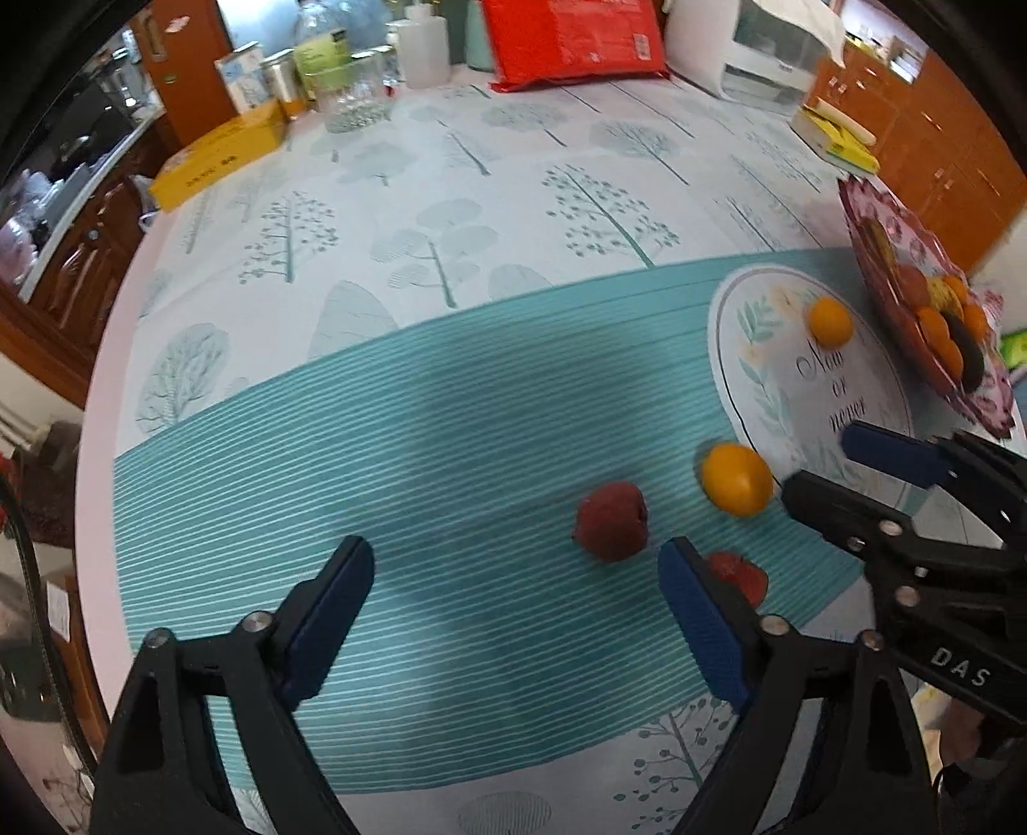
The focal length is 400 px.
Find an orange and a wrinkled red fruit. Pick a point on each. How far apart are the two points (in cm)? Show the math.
Orange: pixel (736, 480), depth ≈ 14.9 cm
Wrinkled red fruit: pixel (611, 528), depth ≈ 14.2 cm
Offset across the image ≈ 6.1 cm
Depth offset = 14.9 − 14.2 = 0.7 cm
Straight-line distance = √(offset across the image² + depth offset²) = √(6.1² + 0.7²) = 6.1 cm
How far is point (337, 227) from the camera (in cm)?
24.0
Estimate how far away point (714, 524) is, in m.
0.168
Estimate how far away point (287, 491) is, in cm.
17.4
